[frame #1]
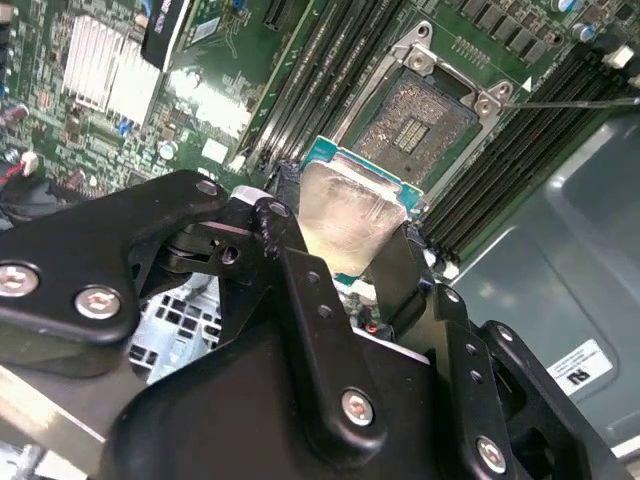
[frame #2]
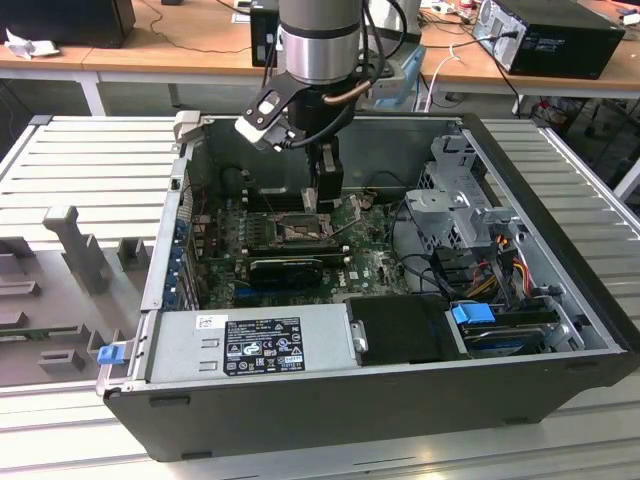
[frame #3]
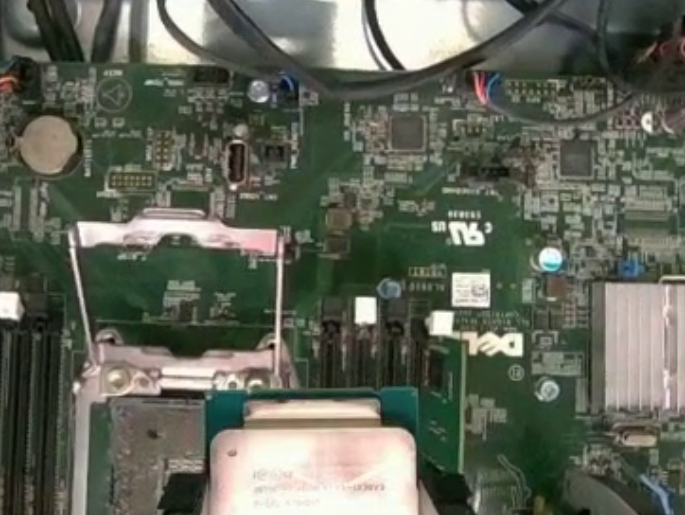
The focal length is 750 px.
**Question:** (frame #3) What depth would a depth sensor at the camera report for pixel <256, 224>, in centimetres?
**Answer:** About 25.5 cm from the camera.

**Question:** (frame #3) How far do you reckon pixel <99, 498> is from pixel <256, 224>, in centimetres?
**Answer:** Just about 10.5 cm.

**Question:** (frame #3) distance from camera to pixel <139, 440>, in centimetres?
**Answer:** Close to 24.7 cm.

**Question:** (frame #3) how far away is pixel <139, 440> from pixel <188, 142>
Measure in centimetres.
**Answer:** I'd say 10.1 cm.

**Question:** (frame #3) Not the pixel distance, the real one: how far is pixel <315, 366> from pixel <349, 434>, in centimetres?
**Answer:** approx 9.7 cm

